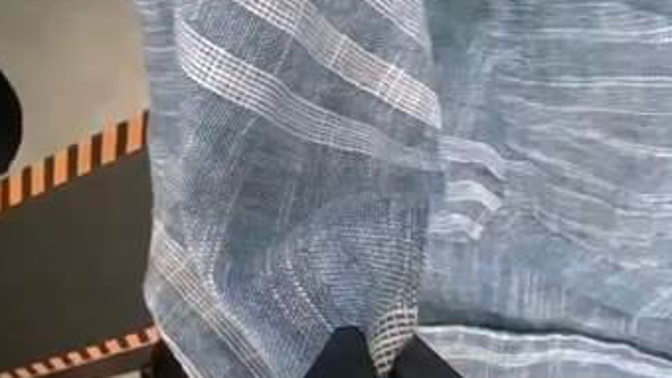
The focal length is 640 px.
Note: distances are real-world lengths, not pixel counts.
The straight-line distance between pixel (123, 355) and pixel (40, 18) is 0.82 meters.
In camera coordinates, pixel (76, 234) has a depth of 1.35 meters.
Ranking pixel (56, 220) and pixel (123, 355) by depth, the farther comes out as pixel (123, 355).
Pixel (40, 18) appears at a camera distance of 1.16 meters.
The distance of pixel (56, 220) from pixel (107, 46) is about 0.41 meters.
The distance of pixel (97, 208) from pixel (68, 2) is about 0.41 meters.
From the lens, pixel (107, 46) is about 1.17 meters away.
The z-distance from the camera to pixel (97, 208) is 1.31 meters.
